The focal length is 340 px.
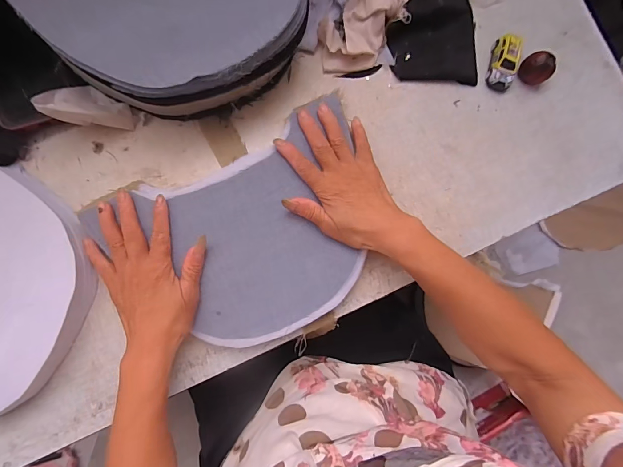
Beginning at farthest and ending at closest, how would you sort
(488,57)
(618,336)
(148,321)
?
(618,336)
(488,57)
(148,321)

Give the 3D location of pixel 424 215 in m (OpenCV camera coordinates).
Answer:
(0.131, -0.020, 0.413)

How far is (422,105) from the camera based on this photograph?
427 millimetres

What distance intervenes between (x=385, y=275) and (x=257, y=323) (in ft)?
0.51

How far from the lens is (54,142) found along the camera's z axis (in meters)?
0.37

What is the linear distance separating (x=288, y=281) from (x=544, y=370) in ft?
0.80

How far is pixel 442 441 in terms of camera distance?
0.30m

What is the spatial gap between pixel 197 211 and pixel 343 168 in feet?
0.53

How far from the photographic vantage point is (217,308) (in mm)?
349

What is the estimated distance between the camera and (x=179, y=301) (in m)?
0.32

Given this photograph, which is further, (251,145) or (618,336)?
(618,336)

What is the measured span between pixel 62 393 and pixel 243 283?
0.724ft

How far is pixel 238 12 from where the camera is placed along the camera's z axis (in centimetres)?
33.7

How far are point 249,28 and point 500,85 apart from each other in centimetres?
30.2

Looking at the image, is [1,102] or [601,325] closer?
[1,102]

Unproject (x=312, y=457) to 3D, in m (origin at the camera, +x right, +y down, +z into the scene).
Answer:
(0.000, 0.204, 0.308)

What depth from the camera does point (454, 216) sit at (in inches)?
16.37

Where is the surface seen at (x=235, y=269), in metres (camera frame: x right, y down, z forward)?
(-0.080, 0.038, 0.356)

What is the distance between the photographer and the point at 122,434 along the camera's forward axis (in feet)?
0.95

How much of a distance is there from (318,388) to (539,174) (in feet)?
1.23

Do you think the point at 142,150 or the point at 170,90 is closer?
the point at 170,90

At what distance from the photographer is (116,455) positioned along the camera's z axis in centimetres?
28.3

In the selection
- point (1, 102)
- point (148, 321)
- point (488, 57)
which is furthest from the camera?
point (488, 57)
